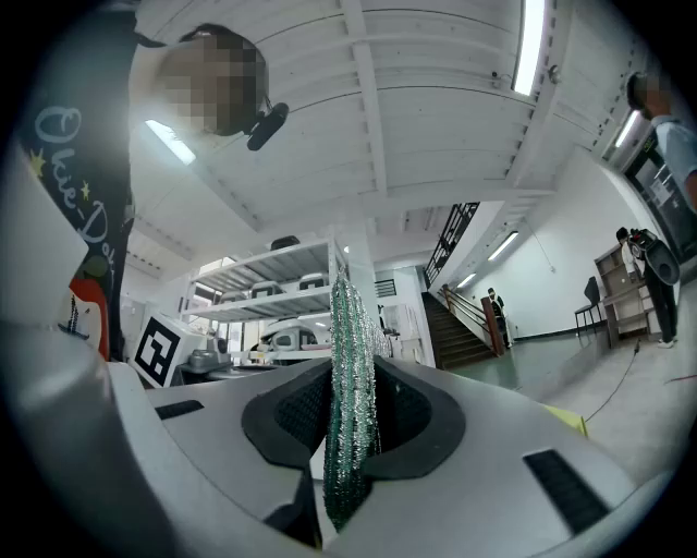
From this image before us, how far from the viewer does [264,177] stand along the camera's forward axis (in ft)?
5.476

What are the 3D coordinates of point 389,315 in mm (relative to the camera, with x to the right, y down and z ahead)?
(1378, 1584, 6708)

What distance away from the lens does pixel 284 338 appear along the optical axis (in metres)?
1.088

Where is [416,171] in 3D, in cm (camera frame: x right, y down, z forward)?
(76.9, -135.8, 182.5)

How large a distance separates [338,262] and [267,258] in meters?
0.677

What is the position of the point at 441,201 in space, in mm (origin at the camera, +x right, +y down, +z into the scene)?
(1124, -1012, 1917)

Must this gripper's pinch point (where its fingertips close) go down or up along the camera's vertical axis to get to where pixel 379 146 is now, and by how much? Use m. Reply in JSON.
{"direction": "up", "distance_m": 1.374}

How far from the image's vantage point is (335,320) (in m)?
0.102

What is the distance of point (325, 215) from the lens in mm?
2156

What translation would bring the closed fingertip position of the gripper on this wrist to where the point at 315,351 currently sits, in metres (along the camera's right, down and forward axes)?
(-0.253, 0.414, 0.867)

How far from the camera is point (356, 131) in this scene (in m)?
1.345

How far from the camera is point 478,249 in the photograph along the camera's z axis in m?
3.460

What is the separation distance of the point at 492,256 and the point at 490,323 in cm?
173.4

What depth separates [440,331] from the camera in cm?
391.6

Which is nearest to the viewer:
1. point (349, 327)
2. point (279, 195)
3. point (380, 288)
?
point (349, 327)

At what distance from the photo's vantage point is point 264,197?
1.942 metres

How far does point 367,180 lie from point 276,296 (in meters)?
1.747

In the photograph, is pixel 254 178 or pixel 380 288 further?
pixel 380 288

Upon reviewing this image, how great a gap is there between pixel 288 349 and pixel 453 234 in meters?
5.026

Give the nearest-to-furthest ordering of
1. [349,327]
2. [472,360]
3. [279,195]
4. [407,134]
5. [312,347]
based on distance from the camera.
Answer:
[349,327], [312,347], [407,134], [279,195], [472,360]

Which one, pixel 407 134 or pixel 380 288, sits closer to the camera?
pixel 407 134

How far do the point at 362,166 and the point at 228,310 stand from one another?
2.091m

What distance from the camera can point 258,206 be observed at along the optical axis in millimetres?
2046

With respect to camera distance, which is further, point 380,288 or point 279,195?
point 380,288

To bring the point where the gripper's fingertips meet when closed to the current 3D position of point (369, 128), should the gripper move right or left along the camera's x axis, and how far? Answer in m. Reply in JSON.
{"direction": "right", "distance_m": 0.132}

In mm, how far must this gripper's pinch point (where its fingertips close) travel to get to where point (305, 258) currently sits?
1473

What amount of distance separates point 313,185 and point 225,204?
1.164 metres
